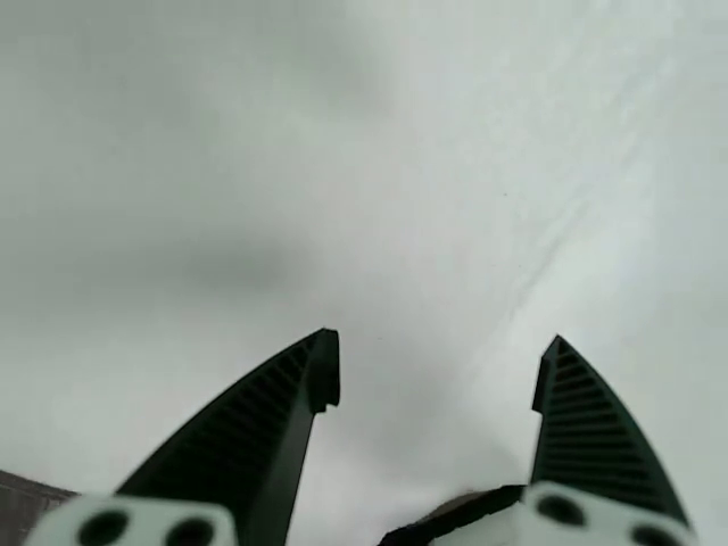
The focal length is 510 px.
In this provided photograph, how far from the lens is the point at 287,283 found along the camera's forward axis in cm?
18.7

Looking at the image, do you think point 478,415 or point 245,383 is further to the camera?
point 478,415

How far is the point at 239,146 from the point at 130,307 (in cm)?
7.4

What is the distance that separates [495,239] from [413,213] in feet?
0.10

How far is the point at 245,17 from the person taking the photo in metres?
0.15

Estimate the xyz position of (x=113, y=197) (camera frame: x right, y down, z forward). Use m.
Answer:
(-0.083, -0.025, 0.170)

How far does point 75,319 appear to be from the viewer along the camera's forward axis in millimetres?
190

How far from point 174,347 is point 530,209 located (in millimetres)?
141

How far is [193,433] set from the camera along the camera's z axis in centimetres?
9.3

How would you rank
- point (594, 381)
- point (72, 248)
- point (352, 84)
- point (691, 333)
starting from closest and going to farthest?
point (594, 381)
point (352, 84)
point (72, 248)
point (691, 333)

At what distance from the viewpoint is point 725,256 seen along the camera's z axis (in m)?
0.19

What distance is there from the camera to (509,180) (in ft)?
0.56

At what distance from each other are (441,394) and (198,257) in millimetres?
112

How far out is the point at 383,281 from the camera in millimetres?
188

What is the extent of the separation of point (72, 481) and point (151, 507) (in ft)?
0.63

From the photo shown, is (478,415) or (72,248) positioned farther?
(478,415)

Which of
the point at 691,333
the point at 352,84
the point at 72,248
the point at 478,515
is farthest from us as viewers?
the point at 478,515

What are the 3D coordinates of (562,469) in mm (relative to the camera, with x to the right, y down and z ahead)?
(32, 32, 84)

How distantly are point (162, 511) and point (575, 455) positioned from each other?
6.6 centimetres

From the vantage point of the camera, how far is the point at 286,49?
15.2 centimetres

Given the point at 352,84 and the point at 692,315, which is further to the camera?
the point at 692,315

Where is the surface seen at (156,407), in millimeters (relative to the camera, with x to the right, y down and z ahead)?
(-85, 55, 211)

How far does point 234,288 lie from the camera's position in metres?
0.19
